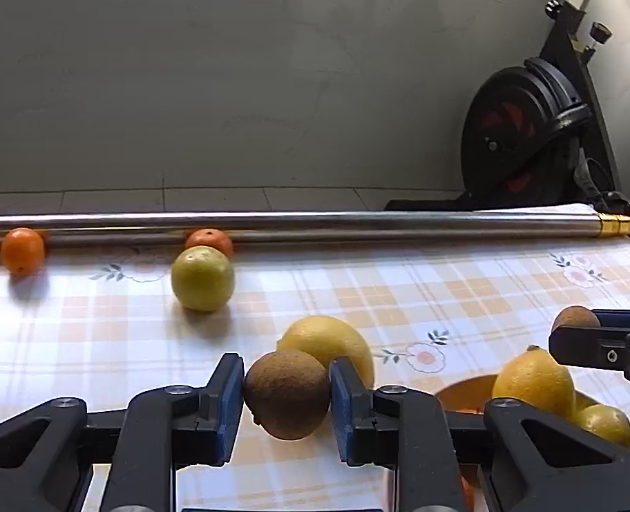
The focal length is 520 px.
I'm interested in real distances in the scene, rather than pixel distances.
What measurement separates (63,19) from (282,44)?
0.595 m

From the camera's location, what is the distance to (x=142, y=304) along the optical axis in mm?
364

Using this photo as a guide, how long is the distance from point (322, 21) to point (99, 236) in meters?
1.124

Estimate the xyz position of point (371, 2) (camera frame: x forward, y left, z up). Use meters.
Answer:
(1.314, -0.167, 0.703)

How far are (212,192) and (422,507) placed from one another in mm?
1482

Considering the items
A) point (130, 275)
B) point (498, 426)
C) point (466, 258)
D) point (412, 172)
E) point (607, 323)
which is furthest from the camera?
point (412, 172)

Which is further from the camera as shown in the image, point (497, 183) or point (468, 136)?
point (468, 136)

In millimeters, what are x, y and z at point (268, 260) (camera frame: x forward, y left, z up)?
(438, 39, -4)

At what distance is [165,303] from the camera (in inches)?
14.59

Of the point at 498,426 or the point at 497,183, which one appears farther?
the point at 497,183

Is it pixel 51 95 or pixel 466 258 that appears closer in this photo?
pixel 466 258

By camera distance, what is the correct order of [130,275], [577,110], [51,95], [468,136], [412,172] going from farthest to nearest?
[412,172] > [468,136] > [51,95] > [577,110] > [130,275]

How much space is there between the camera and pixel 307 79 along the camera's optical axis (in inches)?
55.21

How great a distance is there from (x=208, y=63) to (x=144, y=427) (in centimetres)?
135.3

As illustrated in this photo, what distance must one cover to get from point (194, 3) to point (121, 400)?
1179mm

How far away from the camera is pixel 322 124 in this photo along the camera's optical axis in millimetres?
1499

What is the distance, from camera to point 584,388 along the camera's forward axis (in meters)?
0.360

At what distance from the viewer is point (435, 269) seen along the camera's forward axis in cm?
46.8

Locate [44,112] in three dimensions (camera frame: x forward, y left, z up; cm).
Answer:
(123.3, 73.3, 38.9)

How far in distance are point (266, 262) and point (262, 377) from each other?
30.3 centimetres

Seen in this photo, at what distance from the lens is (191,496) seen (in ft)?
0.814

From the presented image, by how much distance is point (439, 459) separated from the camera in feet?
0.257

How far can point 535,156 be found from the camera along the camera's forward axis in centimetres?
122.8
